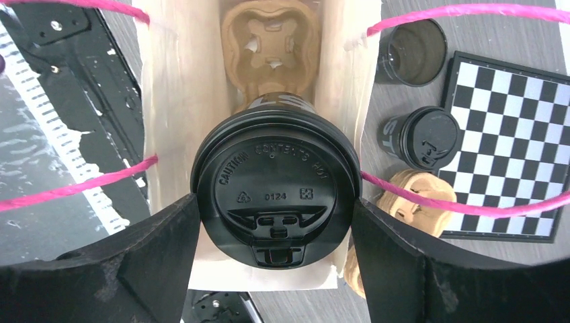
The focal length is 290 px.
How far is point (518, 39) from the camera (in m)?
0.51
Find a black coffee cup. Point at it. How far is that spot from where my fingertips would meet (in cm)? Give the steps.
Where the fingertips would meet: pixel (275, 200), depth ≈ 14.9 cm
Black coffee cup: pixel (420, 134), depth ≈ 38.2 cm
Forward = object depth − fingertip depth = 38.2 − 14.9 = 23.3 cm
Right of the fingertips ≈ 18.6 cm
Down from the fingertips ≈ -5.8 cm
Straight-line distance = √(forward² + right² + down²) = √(23.3² + 18.6² + (-5.8)²) = 30.4 cm
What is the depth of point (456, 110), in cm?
48.2
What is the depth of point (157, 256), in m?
0.09
